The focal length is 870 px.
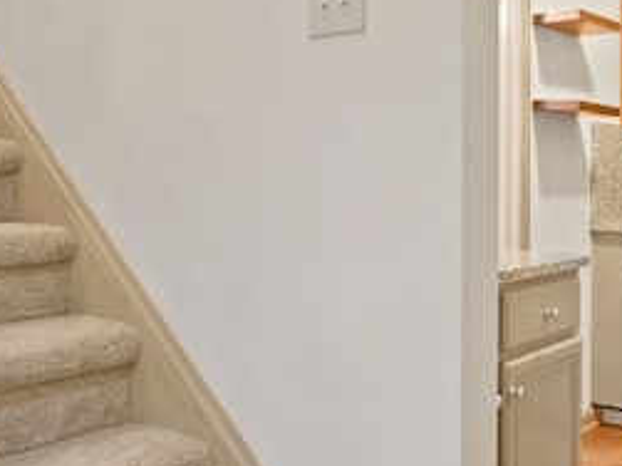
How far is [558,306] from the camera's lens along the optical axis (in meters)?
2.21

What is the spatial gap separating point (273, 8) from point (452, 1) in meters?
0.41

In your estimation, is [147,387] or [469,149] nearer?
[469,149]

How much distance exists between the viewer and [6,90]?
236 centimetres

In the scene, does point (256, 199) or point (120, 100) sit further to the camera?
point (120, 100)

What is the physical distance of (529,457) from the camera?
2.11m

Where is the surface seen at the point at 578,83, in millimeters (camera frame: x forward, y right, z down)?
(4027, 1275, -714)

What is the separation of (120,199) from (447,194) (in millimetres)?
906

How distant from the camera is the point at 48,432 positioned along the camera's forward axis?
1813 mm

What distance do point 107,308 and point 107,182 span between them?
0.94 ft

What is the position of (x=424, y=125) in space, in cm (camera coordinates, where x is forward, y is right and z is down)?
(140, 19, -18)

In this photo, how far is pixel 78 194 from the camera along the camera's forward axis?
83.9 inches

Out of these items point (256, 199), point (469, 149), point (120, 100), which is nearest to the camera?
point (469, 149)

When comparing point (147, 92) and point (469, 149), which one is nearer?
point (469, 149)

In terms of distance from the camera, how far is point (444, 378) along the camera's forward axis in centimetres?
141

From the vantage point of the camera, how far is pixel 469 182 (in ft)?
4.51

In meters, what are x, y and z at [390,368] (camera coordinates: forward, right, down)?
(1.49, 0.14, 0.23)

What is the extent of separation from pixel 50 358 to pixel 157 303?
0.25 meters

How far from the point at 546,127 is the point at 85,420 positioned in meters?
2.56

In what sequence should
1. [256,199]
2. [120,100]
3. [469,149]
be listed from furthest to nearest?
[120,100] > [256,199] > [469,149]

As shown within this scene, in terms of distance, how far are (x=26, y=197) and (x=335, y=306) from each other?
106 centimetres

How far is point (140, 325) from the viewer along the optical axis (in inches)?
76.3

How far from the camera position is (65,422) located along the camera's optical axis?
1.84 metres
